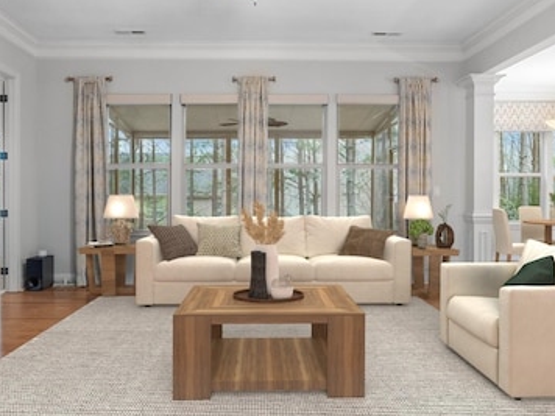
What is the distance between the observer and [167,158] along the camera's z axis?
671cm

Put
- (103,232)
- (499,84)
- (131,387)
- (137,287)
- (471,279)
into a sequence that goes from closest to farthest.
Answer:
(131,387) → (471,279) → (137,287) → (103,232) → (499,84)

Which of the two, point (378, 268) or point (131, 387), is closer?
point (131, 387)

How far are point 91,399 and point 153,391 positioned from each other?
1.08 feet

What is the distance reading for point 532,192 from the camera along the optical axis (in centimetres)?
906

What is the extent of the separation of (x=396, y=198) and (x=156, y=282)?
323cm

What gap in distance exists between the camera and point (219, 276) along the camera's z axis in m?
5.15

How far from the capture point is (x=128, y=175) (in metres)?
6.71

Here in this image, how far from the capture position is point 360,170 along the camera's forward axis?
6.86 meters

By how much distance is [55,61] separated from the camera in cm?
646

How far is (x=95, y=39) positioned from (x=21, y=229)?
7.93 feet

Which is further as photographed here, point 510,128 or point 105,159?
point 510,128

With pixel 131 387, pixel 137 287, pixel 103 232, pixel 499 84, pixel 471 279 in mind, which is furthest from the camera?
pixel 499 84

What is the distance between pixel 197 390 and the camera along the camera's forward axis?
2805 millimetres

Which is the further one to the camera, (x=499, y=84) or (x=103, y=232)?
(x=499, y=84)

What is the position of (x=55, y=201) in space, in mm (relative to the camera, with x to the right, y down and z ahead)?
(-2752, -77, 6502)

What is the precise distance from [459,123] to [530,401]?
4.54m

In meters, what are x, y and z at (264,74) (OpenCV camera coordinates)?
(-0.17, -1.66, 6.60)

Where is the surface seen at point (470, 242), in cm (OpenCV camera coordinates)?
(236, 42, 666)

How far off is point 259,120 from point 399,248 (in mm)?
2375

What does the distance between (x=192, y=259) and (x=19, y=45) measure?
3245 mm

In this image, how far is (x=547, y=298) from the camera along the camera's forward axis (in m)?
2.87

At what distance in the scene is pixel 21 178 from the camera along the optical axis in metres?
6.04
